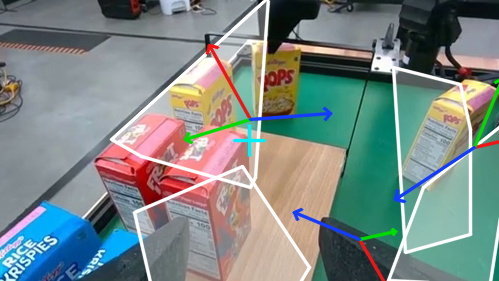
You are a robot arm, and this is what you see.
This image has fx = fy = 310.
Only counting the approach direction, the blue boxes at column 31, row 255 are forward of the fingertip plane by 2.1 in.
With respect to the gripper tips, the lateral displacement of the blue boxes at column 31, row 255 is 4.8 in left.
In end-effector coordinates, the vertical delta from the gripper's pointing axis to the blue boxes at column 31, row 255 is 1.8 in down.
